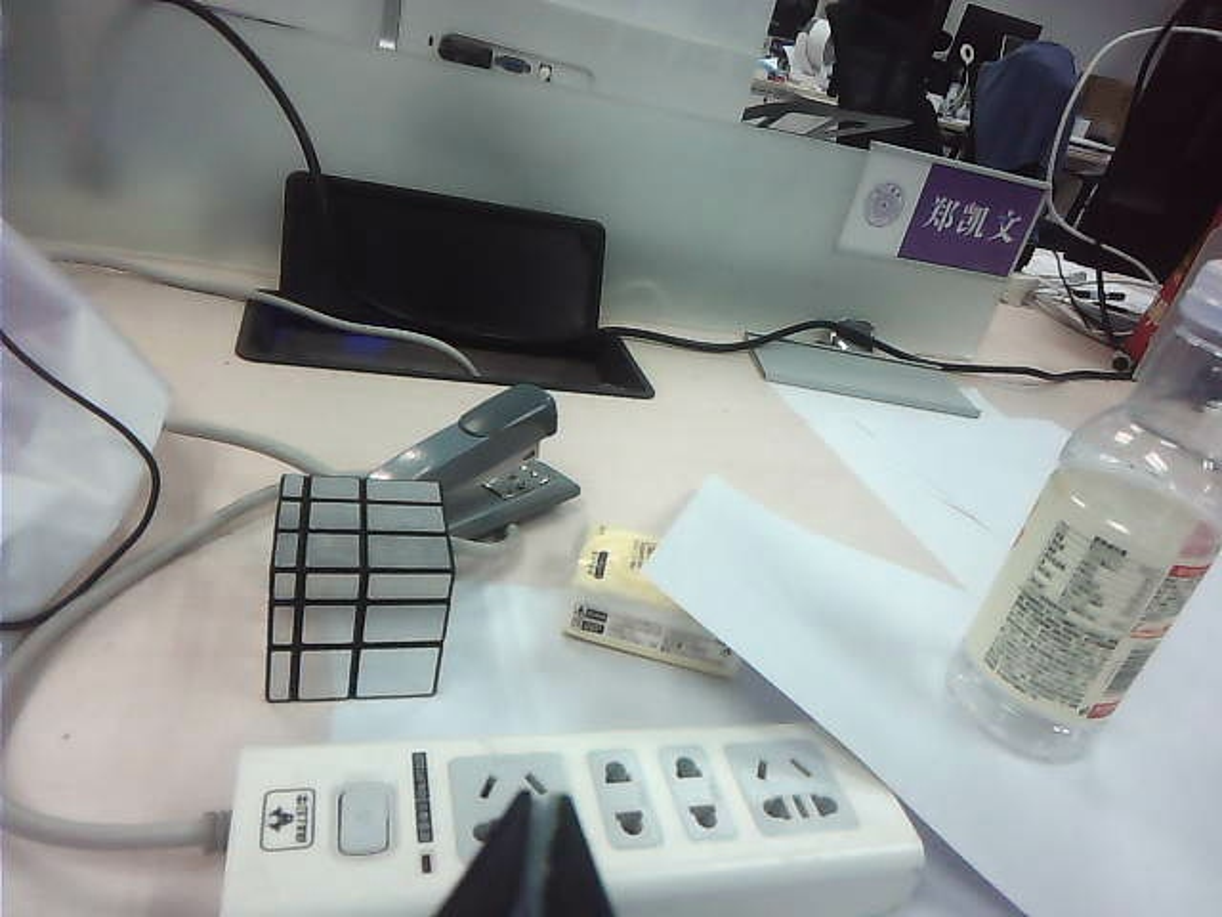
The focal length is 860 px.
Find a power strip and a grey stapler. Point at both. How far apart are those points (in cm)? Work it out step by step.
Power strip: at (745, 820), depth ≈ 25.6 cm
Grey stapler: at (489, 472), depth ≈ 39.4 cm
Difference in the image plane ≈ 14.0 cm
Depth difference = 39.4 − 25.6 = 13.8 cm
Total distance = √(difference in the image plane² + depth difference²) = √(14.0² + 13.8²) = 19.7 cm
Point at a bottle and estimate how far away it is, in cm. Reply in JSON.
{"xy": [1117, 543], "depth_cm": 31.7}
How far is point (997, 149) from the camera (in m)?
3.38
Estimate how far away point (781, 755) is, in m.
0.28
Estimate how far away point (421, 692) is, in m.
0.31
